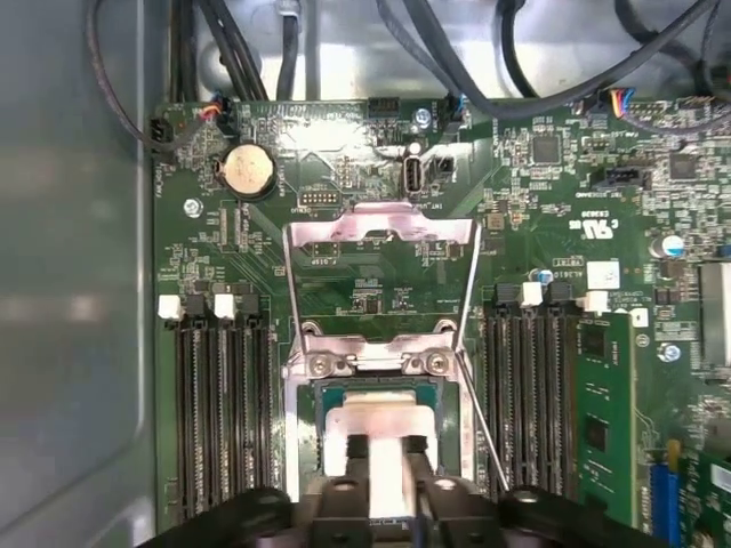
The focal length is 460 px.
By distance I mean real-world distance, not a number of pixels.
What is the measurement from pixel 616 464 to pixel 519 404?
0.127 feet

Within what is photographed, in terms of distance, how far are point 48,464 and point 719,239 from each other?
25.4 centimetres

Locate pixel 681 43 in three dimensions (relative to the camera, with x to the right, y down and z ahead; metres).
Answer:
(0.132, -0.098, 0.186)

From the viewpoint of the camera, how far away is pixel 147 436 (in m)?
0.18

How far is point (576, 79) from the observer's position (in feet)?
0.66

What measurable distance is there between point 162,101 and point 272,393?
13.3 cm

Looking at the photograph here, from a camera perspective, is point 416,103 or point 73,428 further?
point 416,103

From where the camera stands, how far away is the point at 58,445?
12.7 centimetres

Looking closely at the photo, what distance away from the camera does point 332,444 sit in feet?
0.53

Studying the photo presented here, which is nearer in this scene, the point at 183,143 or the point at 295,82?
the point at 183,143

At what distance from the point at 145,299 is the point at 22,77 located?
8.8 centimetres

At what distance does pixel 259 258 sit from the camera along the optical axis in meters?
0.18

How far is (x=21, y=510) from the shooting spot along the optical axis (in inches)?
4.45

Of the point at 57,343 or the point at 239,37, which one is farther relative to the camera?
the point at 239,37

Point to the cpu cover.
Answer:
(383, 232)

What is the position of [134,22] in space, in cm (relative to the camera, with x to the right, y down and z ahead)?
(-8.9, -10.0, 17.4)

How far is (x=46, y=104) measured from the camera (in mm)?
124

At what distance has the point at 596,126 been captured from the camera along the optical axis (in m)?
0.19
